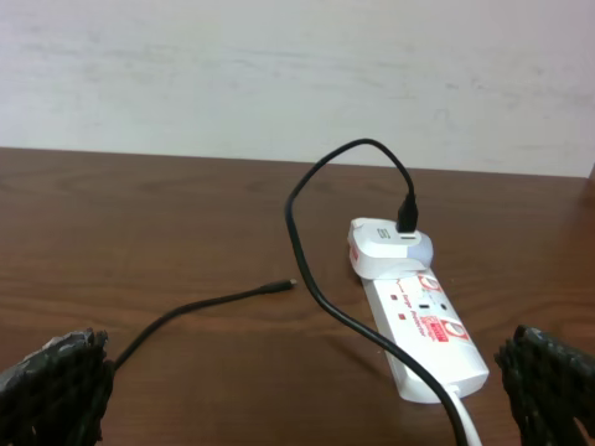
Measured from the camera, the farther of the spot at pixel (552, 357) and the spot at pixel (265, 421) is the spot at pixel (265, 421).
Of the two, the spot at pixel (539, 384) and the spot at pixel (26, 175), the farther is the spot at pixel (26, 175).
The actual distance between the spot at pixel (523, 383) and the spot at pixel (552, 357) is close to 14 millimetres.
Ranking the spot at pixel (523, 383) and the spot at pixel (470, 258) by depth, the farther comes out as the spot at pixel (470, 258).
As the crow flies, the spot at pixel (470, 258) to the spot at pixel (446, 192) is 158 millimetres.
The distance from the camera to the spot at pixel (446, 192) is 569 millimetres.
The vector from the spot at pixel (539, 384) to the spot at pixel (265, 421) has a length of 209 millimetres.
